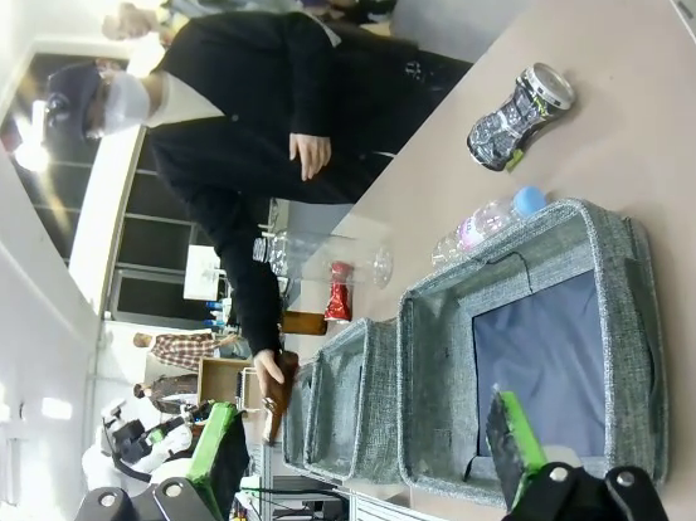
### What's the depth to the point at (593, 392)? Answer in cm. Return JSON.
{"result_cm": 33.4}

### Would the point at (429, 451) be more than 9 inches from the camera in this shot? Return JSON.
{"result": true}

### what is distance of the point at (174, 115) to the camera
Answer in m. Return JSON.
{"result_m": 0.877}

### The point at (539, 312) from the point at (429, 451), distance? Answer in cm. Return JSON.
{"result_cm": 20.3}

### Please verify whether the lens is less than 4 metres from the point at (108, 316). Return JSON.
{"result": false}

